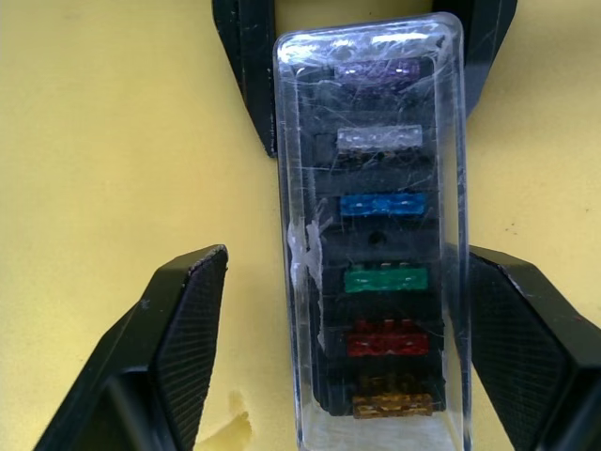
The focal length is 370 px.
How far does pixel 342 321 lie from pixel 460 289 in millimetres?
34

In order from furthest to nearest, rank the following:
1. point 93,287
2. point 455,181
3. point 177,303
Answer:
point 93,287 → point 455,181 → point 177,303

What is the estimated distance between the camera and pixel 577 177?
118 mm

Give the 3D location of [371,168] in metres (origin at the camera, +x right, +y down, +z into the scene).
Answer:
(0.019, -0.015, 0.101)

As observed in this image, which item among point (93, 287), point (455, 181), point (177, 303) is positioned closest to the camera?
point (177, 303)

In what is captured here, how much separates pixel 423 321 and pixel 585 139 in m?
0.081

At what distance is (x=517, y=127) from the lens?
0.384 feet

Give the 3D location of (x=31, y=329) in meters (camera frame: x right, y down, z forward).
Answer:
(-0.101, 0.040, 0.136)

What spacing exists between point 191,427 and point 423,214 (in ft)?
0.244

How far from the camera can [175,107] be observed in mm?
124

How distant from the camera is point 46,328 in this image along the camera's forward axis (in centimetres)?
13.6

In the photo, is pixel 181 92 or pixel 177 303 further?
pixel 181 92

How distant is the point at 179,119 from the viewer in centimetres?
12.4

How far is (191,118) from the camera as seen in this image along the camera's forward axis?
0.406 ft

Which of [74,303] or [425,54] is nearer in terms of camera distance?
[425,54]

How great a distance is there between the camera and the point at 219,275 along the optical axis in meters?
0.096

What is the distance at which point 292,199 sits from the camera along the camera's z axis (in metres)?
0.099

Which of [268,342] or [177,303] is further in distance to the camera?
[268,342]

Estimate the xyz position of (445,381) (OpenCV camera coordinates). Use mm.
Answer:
(40, 44, 100)

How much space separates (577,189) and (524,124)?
2.8 cm

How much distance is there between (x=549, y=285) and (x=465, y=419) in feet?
0.153

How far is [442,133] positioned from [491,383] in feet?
0.203

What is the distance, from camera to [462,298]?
87 mm
